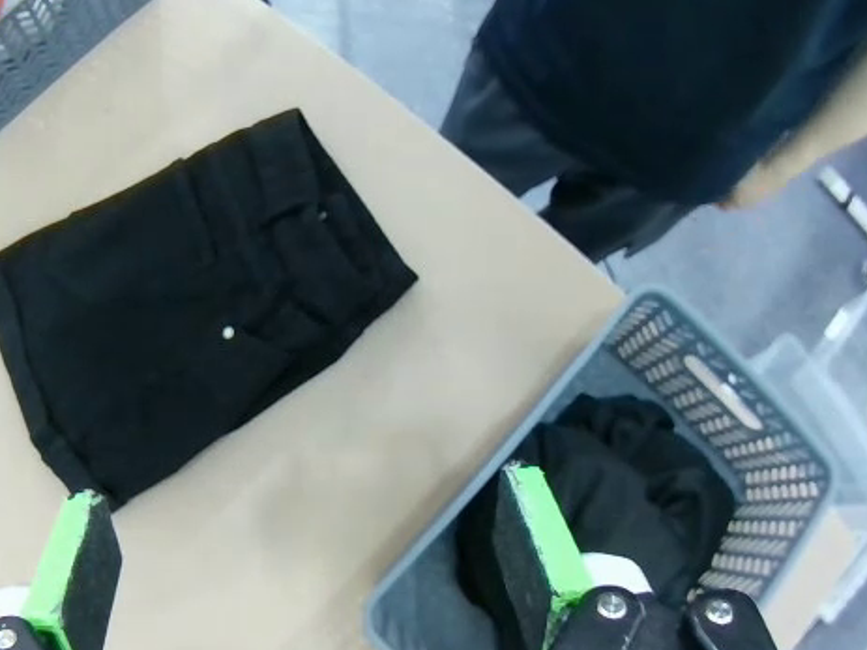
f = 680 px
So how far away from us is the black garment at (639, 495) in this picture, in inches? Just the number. 15.8
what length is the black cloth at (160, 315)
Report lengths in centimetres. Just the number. 32.7
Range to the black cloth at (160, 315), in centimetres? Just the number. 52.6
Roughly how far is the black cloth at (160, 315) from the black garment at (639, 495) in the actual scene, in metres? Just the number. 0.375
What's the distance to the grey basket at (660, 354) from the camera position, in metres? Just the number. 0.487
